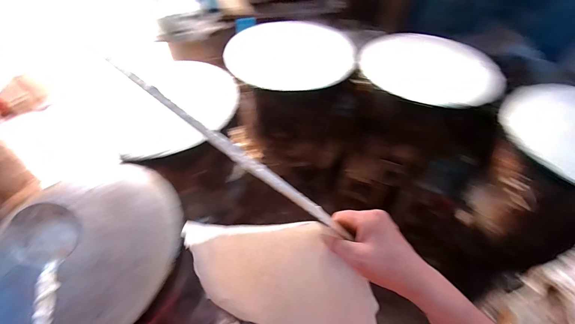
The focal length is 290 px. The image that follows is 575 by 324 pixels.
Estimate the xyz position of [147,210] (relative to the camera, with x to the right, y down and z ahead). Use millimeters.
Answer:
(-263, 90, 539)

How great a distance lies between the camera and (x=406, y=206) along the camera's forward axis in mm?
1094

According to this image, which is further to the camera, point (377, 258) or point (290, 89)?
point (290, 89)

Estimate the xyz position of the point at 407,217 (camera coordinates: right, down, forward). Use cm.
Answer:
(46.6, 21.5, 111.0)

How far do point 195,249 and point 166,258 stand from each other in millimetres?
72

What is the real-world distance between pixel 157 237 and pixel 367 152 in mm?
723

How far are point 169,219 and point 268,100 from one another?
50.5 centimetres

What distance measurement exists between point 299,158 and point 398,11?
0.68 m

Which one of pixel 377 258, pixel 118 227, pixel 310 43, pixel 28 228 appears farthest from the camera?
pixel 310 43

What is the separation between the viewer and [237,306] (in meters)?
0.51

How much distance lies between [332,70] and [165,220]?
609 millimetres

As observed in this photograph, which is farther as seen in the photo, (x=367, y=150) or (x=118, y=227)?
(x=367, y=150)

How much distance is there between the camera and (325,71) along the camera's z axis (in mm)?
848

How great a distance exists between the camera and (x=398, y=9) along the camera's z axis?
1094mm

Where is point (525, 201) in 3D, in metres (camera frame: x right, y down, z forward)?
(0.564, 0.094, 0.679)

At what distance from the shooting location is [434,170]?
0.98 metres

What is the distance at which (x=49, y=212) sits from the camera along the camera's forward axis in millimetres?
424

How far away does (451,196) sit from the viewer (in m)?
0.95

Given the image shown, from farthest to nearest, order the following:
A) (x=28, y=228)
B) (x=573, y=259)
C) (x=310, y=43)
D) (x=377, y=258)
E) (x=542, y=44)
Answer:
(x=542, y=44)
(x=310, y=43)
(x=573, y=259)
(x=28, y=228)
(x=377, y=258)

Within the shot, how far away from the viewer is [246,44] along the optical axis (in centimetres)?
91.7

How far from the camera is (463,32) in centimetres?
104.1

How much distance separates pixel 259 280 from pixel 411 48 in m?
0.81
